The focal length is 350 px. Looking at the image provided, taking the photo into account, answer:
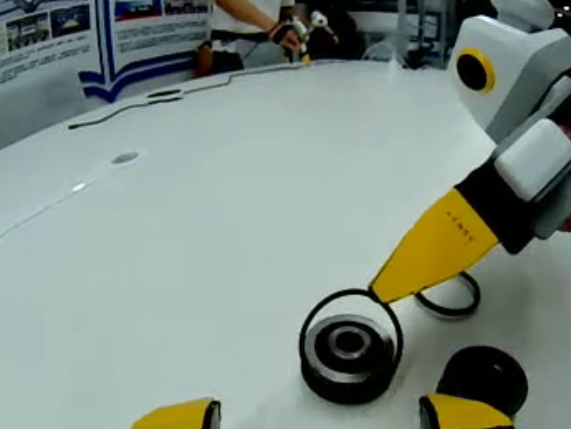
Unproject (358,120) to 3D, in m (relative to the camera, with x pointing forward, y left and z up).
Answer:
(0.559, -0.119, 0.158)

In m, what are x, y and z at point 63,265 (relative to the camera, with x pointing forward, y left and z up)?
(0.242, 0.181, -0.038)

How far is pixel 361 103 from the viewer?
0.682 m

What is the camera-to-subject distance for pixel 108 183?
383 millimetres

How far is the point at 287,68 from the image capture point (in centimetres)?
131.2

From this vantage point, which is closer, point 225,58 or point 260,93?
point 260,93

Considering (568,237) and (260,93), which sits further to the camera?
(260,93)

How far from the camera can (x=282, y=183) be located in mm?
348

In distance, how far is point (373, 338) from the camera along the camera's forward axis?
150 mm

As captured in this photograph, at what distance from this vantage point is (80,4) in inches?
62.43

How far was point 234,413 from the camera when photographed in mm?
137

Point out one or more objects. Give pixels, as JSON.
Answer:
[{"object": "thin black rubber ring", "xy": [351, 292]}]

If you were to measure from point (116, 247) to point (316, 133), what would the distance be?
330mm

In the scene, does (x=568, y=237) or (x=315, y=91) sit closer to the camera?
(x=568, y=237)

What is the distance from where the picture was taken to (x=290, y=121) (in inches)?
22.13

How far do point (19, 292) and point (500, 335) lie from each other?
0.337 meters

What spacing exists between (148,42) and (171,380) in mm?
2533

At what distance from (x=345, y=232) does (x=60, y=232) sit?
0.264 m
